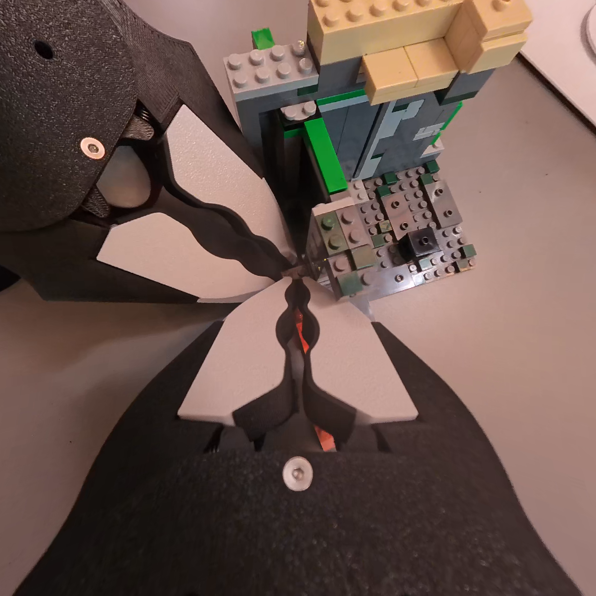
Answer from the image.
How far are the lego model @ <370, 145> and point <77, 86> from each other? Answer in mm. 127 mm.
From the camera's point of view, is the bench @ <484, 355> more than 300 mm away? No.
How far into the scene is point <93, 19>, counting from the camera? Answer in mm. 71 mm.
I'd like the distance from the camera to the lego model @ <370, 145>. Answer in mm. 140 mm.
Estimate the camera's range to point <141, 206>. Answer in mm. 111 mm.
